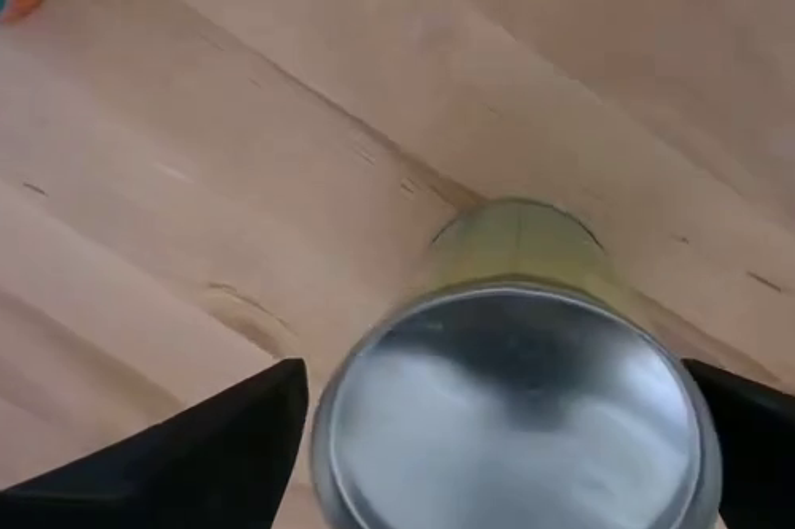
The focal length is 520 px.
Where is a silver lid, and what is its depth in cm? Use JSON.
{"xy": [509, 442], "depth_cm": 8.5}
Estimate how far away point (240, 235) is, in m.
0.185
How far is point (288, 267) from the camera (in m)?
0.187
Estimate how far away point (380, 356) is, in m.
0.084
